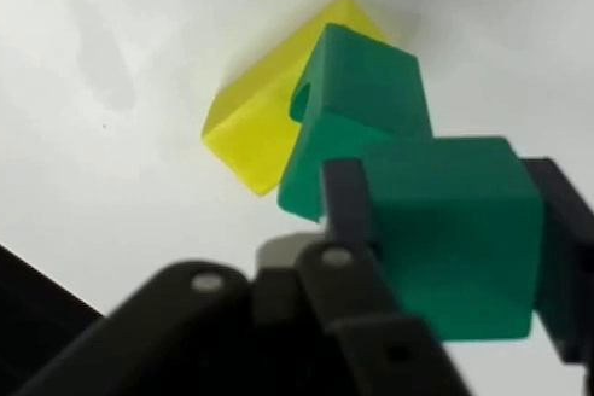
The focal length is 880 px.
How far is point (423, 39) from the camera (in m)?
0.287
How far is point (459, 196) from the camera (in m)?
0.151
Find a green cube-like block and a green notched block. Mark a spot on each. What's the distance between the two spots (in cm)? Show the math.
Green cube-like block: at (455, 197), depth: about 15.0 cm
Green notched block: at (359, 98), depth: about 21.5 cm
Difference across the image: about 2.0 cm
Depth difference = 21.5 - 15.0 = 6.5 cm
Total distance = sqrt(difference across the image^2 + depth difference^2) = sqrt(2.0^2 + 6.5^2) = 6.8 cm
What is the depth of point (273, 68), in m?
0.276
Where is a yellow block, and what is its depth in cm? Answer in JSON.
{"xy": [246, 130], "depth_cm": 27.1}
